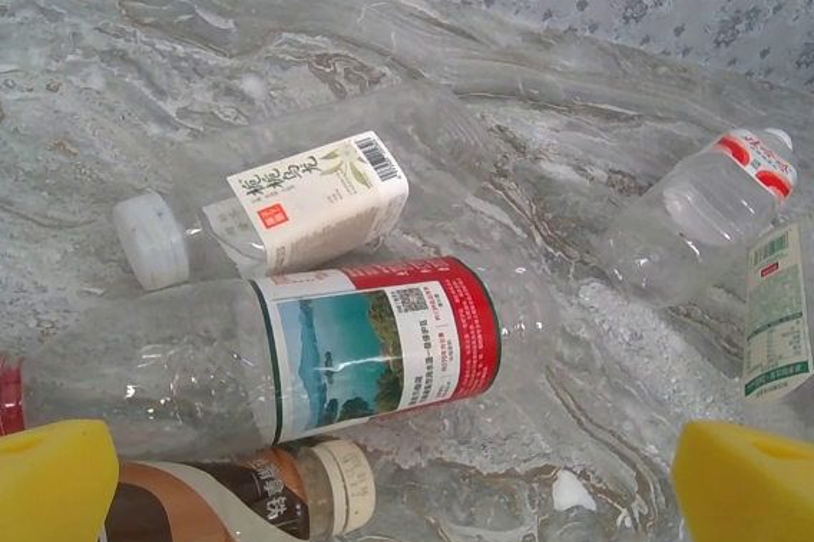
camera image wise should i go up or down to be aiming at the brown bottle seen at (x=198, y=524)

Down

Looking at this frame, should the TCP go left to align with the brown bottle seen at (x=198, y=524)? (yes/no)

Yes

Along the approach direction, how far must the gripper still advance to reach the red-and-white label seen at (x=761, y=162)? Report lengths in cm. Write numbers in words.

Twenty-eight centimetres

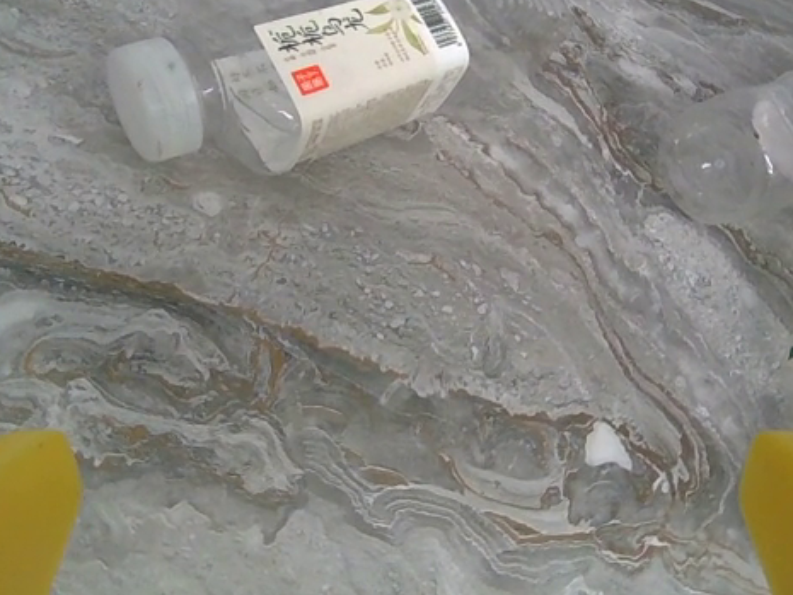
camera image wise should i go up or down to be aiming at the bottle seen at (x=306, y=55)

Up

Looking at this frame, should the TCP go left to align with the bottle seen at (x=306, y=55)? (yes/no)

Yes

Along the approach direction, how far must the gripper still advance to reach the bottle seen at (x=306, y=55)? Report lengths in cm. Write numbers in words.

Sixteen centimetres

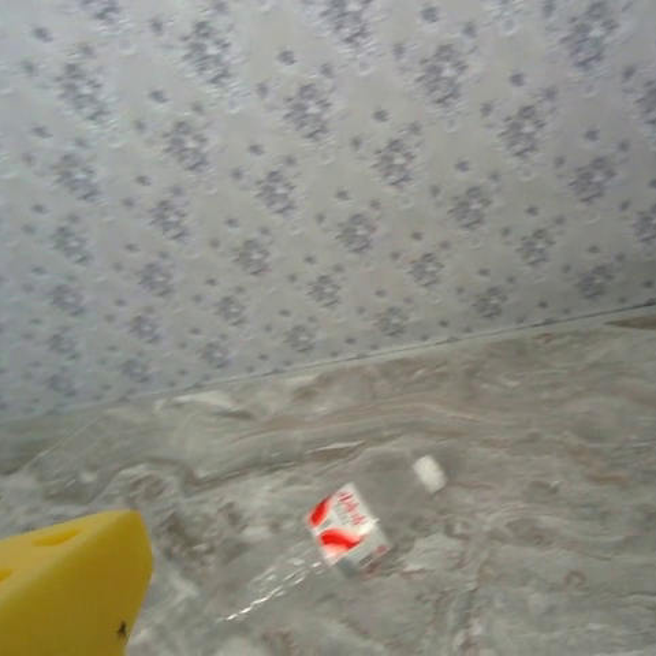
Looking at this frame, should the TCP go left to align with the bottle seen at (x=365, y=520)? (yes/no)

Yes

Along the approach direction, how far must the gripper still advance to reach the bottle seen at (x=365, y=520)? Report lengths in cm. Write numbers in words.

Twenty-six centimetres

